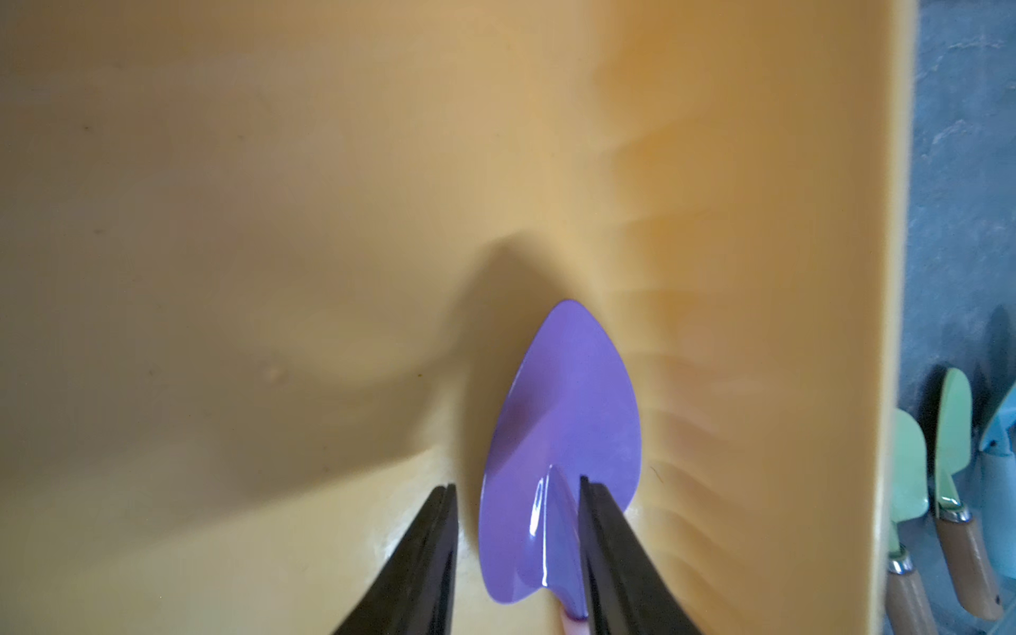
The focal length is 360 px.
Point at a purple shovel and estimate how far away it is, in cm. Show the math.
Position in the image: (566, 433)
Endpoints: (532, 592), (599, 324)
Span in the image = sqrt((599 - 532)^2 + (592 - 324)^2) = 276 px
Actual span ≈ 9.0 cm
Distance from the camera = focal length * actual span / span in the image = 360 * 9.0 / 276 = 11.7 cm
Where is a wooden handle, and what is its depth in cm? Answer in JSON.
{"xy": [908, 609], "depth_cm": 23.7}
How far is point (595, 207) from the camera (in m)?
0.116
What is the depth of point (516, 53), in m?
0.100
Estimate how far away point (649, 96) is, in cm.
9.7
